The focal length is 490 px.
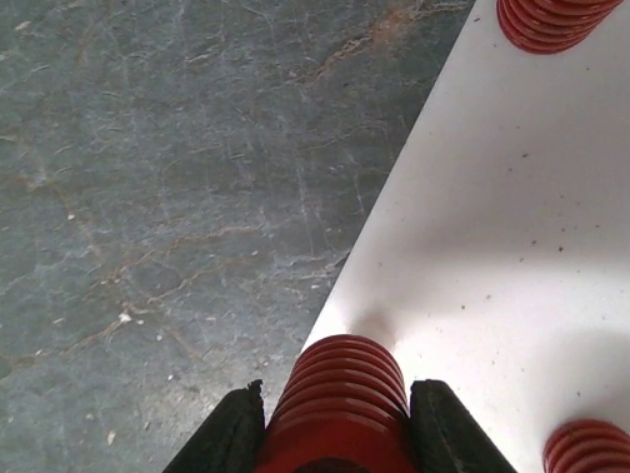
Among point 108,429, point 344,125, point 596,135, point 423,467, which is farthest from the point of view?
point 108,429

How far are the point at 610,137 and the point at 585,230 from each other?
0.03 meters

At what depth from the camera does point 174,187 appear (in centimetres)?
19.2

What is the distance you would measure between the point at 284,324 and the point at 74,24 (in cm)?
14.6

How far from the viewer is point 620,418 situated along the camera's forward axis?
6.25 inches

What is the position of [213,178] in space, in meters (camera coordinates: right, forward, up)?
(-0.039, 0.189, 0.022)

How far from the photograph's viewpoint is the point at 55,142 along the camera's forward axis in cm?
20.2

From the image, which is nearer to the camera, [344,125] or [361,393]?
[361,393]

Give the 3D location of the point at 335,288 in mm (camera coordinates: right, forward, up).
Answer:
(8, 182, -19)

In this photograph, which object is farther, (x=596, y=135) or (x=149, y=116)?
(x=149, y=116)

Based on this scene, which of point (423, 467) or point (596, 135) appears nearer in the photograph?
point (423, 467)

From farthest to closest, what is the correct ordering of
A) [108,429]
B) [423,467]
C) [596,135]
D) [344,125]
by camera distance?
[108,429], [344,125], [596,135], [423,467]

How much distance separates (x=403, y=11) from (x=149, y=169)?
0.368 ft

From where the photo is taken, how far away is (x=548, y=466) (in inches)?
6.39

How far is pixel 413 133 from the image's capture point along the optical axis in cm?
17.0

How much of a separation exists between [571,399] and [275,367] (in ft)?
0.35

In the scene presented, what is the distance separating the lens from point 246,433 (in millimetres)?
78

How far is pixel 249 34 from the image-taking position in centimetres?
18.0

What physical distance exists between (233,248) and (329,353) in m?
0.09

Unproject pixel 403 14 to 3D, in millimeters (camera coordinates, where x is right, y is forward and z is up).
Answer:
(30, 168, 77)

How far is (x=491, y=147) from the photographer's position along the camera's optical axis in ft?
0.54

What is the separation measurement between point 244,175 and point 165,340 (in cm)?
7.6

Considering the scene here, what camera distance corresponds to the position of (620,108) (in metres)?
0.15
